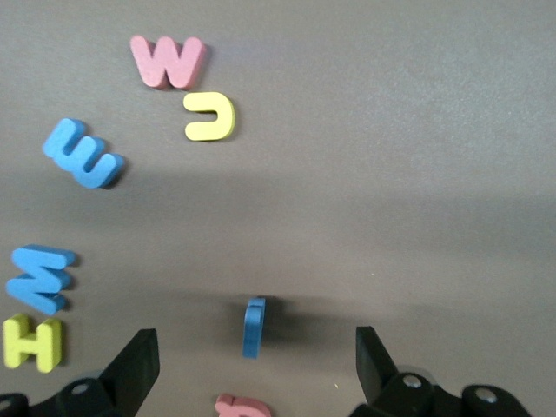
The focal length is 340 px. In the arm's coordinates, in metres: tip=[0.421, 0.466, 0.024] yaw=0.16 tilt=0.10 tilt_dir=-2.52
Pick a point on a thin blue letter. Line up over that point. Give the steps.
Thin blue letter: pixel (254, 325)
Spot straight below the gripper: (260, 324)
Offset right in the image ≈ -0.003 m
Offset up in the image ≈ -0.001 m
Image right, in the arm's axes = (cos(yaw), sin(yaw)) = (cos(0.16), sin(0.16)) = (0.987, 0.159)
Image up, in the arm's axes = (-sin(yaw), cos(yaw)) = (-0.159, 0.987)
Move = offset right × image right + offset up × image up = -0.003 × (0.987, 0.159) + (-0.001) × (-0.159, 0.987) = (-0.003, -0.001) m
Goal = tip + move = (0.421, 0.466) + (-0.003, -0.001) = (0.418, 0.465) m
Distance to move = √((-0.003)² + (-0.001)²) = 0.003 m
Already lined up (within 0.02 m)? 0.003 < 0.02, so yes
